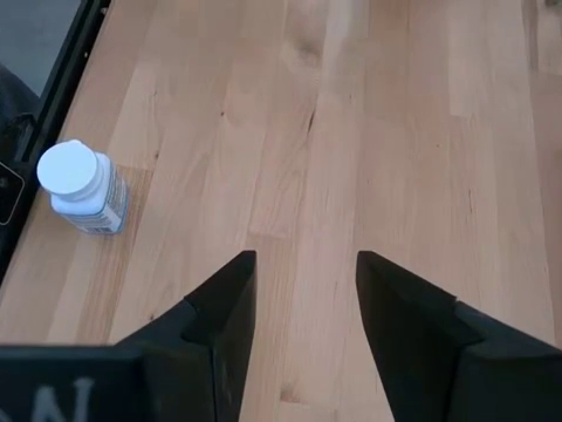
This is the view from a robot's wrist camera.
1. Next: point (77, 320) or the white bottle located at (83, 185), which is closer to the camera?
The white bottle located at (83, 185)
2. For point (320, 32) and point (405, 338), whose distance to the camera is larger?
Point (320, 32)
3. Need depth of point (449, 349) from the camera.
6.6 centimeters
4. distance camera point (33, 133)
34.6 centimeters
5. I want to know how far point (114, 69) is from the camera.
38.1 centimeters
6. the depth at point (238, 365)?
8.1 centimeters
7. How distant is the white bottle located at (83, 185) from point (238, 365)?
21.8 centimeters
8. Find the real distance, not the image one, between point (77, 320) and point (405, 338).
29.5 centimeters
